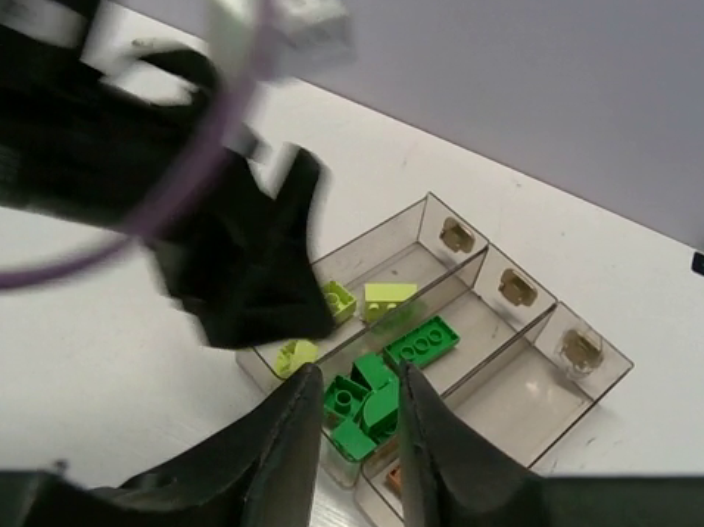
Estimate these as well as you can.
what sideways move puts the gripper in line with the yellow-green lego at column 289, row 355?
2.8 inches left
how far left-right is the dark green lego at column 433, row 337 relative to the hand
1.9 inches right
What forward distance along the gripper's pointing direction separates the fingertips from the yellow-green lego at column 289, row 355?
7.4 inches
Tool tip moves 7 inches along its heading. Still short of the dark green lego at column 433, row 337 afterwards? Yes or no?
yes
